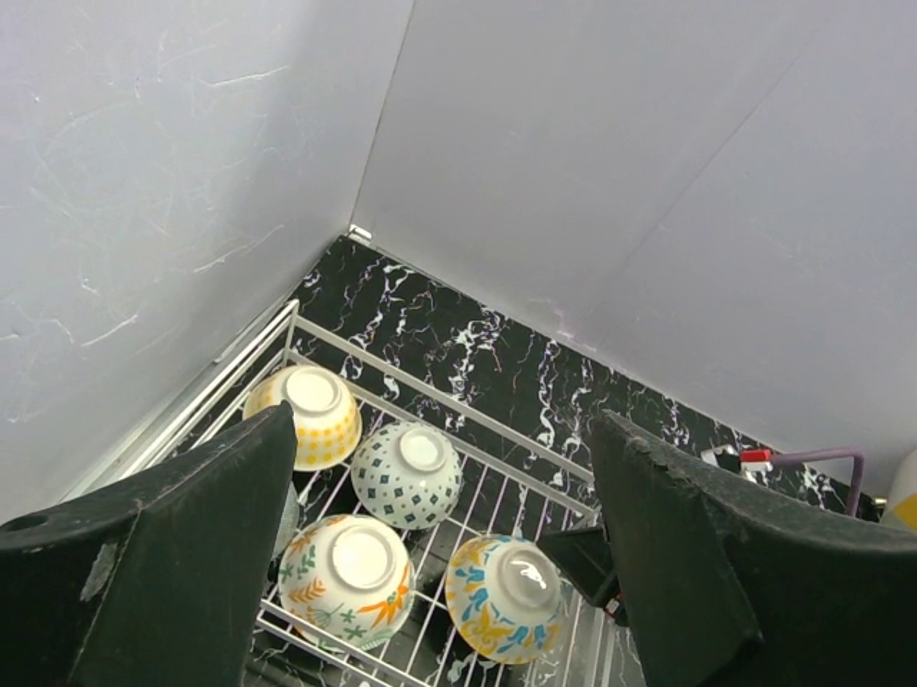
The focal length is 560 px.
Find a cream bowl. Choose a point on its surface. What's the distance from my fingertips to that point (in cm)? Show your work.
Where the fingertips would meet: pixel (441, 419), depth ≈ 14.9 cm
Cream bowl: pixel (346, 580), depth ≈ 44.3 cm
Ahead = object depth - fingertip depth = 44.3 - 14.9 = 29.4 cm
Right of the fingertips ≈ -7.9 cm
Down from the fingertips ≈ 16.5 cm
Distance = √(ahead² + right² + down²) = √(29.4² + (-7.9)² + 16.5²) = 34.6 cm
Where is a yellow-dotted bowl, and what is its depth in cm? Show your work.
Pixel: (325, 415)
Edges: (271, 377), (348, 456)
Size in pixels = √((348 - 271)² + (456 - 377)²) = 110 px
Physical size ≈ 10.9 cm
Depth = focal length · physical size / size in pixels = 560 · 10.9 / 110 = 55.5 cm
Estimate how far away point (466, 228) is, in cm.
84.5
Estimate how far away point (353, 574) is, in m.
0.449
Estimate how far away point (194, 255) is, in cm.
51.8
